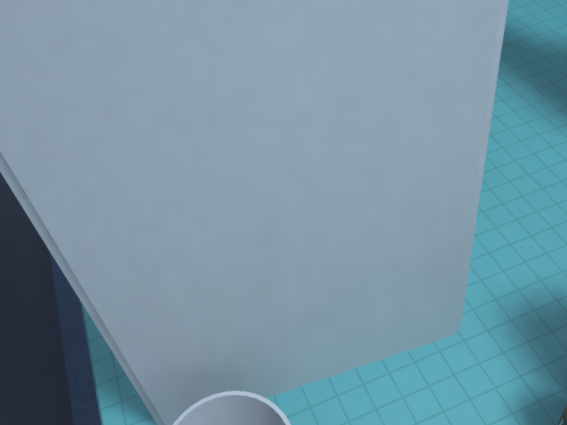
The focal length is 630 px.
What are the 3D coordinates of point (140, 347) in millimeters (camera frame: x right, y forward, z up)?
(-97, 436, -92)

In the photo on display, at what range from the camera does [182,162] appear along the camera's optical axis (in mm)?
332

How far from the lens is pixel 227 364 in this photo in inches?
18.91

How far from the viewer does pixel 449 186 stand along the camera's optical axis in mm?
405

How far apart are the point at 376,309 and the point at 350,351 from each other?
0.176ft

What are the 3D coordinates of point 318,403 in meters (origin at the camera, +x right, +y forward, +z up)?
(0.029, 0.524, -0.158)

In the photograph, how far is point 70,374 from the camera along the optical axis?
1.60 meters

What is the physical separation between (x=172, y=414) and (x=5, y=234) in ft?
3.77

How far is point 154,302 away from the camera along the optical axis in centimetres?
40.6

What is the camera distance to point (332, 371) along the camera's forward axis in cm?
53.4

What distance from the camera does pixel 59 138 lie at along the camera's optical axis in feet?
0.99

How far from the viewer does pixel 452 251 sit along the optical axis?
18.04 inches

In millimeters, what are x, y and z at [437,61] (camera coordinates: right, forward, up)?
(82, 329, 80)

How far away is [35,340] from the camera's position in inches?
56.94

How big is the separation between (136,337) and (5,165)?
161mm
